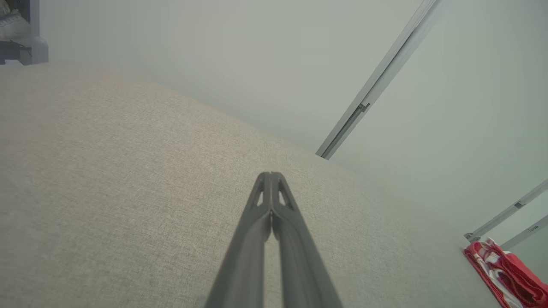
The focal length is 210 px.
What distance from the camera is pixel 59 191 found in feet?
0.543

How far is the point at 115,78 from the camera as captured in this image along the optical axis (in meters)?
0.359

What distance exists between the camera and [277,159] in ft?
1.203

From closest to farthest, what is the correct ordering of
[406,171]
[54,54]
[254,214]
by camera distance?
[254,214], [54,54], [406,171]

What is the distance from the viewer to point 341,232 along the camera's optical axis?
0.282 metres

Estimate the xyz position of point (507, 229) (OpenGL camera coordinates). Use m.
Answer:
(1.050, -0.355, -0.887)

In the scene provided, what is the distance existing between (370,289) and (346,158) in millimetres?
660

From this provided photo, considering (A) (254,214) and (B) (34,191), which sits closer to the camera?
(A) (254,214)

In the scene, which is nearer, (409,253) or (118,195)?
(118,195)

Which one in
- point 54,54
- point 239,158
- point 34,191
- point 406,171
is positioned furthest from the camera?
point 406,171

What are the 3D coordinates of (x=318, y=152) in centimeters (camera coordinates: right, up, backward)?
(17.7, -1.2, -82.4)

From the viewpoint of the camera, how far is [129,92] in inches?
13.27

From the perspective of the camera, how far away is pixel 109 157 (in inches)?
8.37

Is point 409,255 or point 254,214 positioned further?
point 409,255

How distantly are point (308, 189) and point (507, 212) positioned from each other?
1.192 metres

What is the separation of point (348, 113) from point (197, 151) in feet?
2.003

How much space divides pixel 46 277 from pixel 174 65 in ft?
2.118

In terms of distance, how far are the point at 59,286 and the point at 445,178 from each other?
3.717ft

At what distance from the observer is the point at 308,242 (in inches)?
2.59

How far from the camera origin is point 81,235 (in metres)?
0.150

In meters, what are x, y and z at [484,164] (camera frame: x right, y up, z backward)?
(0.861, -0.058, -0.824)

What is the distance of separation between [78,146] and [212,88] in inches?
20.50

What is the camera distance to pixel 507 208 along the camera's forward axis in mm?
917
